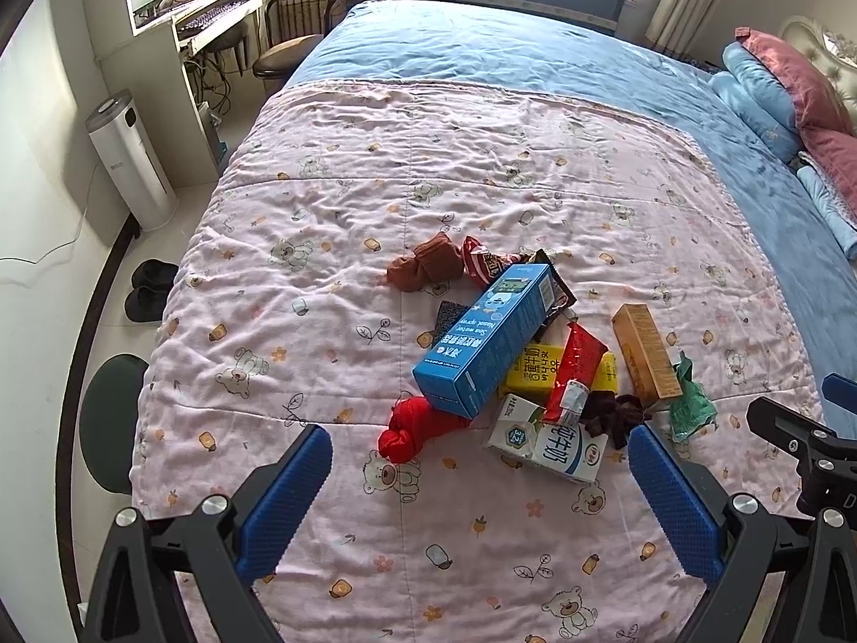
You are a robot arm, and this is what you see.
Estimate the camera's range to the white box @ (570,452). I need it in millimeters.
328 millimeters

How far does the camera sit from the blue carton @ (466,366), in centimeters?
28.3 centimeters

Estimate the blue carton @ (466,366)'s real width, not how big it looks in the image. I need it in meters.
0.061 meters

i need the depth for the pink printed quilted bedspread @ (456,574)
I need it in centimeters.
28.7 centimeters

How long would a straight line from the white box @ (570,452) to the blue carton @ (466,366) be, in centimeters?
13.8 centimeters

